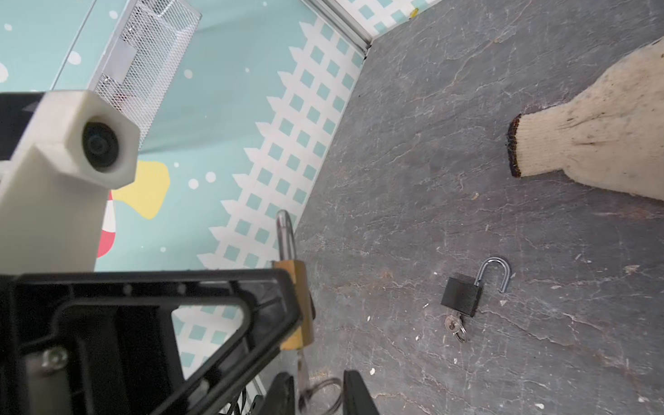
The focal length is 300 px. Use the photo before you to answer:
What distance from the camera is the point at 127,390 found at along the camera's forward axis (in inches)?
3.72

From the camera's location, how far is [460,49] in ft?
1.51

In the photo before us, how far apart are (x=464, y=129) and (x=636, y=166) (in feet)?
0.58

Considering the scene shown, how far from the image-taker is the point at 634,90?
0.26 m

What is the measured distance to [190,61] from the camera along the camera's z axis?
0.60 m

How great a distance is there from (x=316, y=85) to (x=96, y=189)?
0.67m

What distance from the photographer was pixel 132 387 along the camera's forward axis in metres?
0.10

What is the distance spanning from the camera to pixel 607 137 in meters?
0.26

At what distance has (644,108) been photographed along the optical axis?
248mm

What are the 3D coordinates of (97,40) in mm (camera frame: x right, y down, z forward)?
(-410, -272, 523)

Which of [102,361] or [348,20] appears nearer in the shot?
[102,361]

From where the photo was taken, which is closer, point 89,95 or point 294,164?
point 89,95

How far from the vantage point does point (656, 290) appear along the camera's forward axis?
209mm

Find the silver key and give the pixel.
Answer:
(302, 366)

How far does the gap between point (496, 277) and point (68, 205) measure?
319 millimetres

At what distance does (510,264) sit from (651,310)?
0.09m

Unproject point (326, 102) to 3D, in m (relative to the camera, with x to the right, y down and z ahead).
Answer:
(-0.016, -0.242, 0.762)

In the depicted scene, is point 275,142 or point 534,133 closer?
point 534,133
